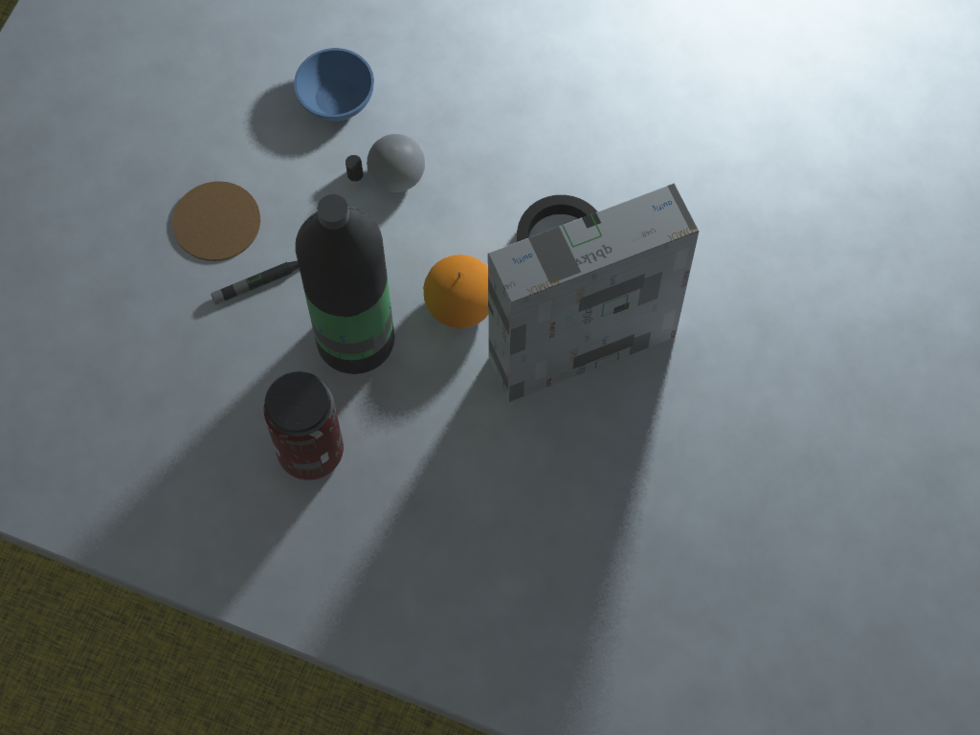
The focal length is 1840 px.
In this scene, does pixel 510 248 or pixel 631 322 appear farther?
pixel 631 322

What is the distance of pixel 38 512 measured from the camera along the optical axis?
1.981 meters

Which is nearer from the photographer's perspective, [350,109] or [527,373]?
[527,373]

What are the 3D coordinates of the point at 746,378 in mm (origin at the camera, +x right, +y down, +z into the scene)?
(284, 12, 2038)

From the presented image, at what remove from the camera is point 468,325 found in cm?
202.8

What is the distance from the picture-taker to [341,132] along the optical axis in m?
2.160

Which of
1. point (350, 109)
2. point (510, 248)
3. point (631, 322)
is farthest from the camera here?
point (350, 109)

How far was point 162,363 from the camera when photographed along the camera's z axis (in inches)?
80.61

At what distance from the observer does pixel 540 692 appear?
1.903 meters

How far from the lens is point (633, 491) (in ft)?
6.521

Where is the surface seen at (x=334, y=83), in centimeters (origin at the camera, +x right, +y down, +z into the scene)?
(-18.4, -33.6, 218.1)

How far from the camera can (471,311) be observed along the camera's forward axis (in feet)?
6.589

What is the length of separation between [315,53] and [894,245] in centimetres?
70.7

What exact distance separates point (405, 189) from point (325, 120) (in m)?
0.133

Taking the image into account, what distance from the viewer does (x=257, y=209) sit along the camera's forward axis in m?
2.117

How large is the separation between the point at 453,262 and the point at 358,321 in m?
0.154

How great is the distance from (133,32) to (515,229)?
1.736 feet
